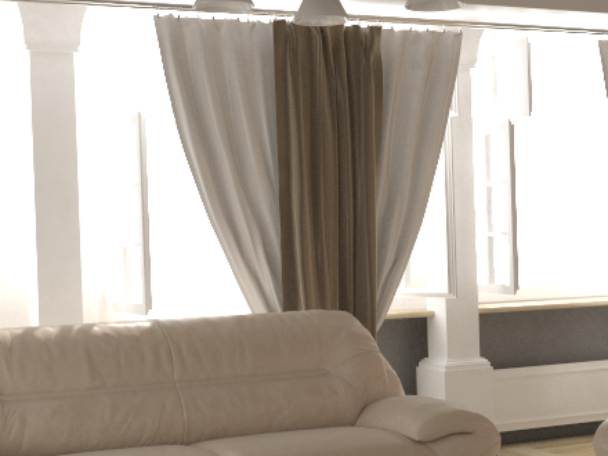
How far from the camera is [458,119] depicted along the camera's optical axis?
6.46m

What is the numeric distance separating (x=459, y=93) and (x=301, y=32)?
1.19 m

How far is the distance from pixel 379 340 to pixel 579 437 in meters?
1.41

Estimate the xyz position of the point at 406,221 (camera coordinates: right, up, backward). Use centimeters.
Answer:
(50, 3, -596)

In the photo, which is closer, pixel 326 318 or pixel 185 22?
pixel 326 318

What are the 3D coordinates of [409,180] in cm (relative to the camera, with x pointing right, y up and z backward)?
(51, 23, -589)

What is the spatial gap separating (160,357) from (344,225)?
4.61 feet

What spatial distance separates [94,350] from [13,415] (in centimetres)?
40

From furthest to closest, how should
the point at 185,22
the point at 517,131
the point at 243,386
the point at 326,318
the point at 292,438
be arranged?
1. the point at 517,131
2. the point at 185,22
3. the point at 326,318
4. the point at 243,386
5. the point at 292,438

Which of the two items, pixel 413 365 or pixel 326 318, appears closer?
pixel 326 318

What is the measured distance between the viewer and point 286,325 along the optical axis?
4.91m

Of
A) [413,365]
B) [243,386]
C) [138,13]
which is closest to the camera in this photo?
[243,386]

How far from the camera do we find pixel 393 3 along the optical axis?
5815 mm

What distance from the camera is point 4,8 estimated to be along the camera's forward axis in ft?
18.7

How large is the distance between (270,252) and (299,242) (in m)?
0.21

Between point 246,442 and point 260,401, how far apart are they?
361 mm

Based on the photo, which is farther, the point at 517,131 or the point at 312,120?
the point at 517,131

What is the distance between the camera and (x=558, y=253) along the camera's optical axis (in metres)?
7.31

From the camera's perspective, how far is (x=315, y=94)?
5651 millimetres

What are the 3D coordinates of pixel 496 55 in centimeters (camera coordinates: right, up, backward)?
(106, 94, -671)

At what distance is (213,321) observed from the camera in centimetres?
486

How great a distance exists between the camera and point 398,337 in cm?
669

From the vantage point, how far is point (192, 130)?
5.46m
